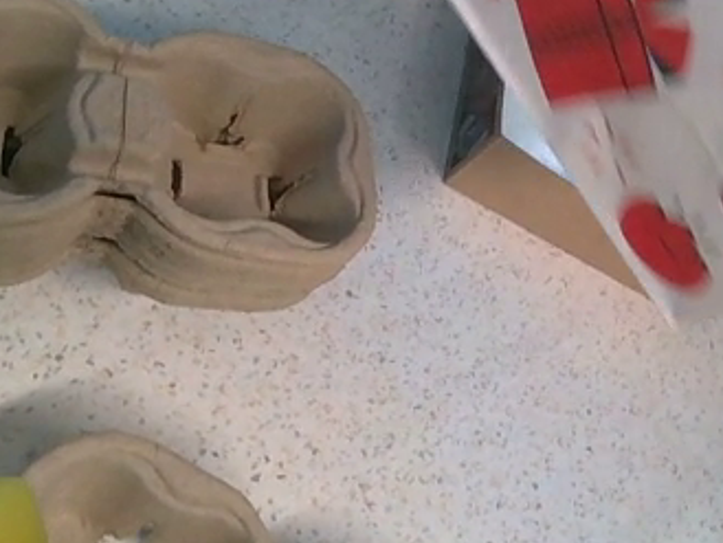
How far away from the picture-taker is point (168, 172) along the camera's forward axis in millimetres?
334

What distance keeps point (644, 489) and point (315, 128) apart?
29.5 cm

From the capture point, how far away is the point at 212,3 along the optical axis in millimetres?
492

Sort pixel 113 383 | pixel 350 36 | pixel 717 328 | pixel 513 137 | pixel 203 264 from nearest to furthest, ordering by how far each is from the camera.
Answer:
pixel 203 264 → pixel 113 383 → pixel 513 137 → pixel 350 36 → pixel 717 328

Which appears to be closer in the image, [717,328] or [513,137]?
[513,137]

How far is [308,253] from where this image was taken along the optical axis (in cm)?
33.7

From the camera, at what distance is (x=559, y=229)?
53.7 centimetres

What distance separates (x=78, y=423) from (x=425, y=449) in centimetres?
16.9

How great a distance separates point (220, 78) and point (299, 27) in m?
0.174

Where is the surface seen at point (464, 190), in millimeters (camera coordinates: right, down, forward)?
(65, -51, 527)

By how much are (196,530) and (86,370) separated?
0.085 m

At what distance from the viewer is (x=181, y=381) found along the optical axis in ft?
1.279

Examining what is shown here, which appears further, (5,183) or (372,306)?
(372,306)

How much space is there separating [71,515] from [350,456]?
0.420ft

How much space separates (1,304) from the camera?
1.197ft

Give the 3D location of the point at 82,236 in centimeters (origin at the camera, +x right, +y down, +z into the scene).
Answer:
(-10.4, -1.4, 33.1)

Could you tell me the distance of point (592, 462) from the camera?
0.491m

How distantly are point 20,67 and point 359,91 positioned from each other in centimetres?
23.7

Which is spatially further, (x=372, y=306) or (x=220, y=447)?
(x=372, y=306)

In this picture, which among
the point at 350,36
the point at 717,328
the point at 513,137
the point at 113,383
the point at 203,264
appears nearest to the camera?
the point at 203,264

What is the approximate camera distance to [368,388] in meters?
0.436

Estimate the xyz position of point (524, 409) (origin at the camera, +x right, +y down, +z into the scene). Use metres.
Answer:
(0.092, 0.078, 0.483)

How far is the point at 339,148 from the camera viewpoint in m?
0.371
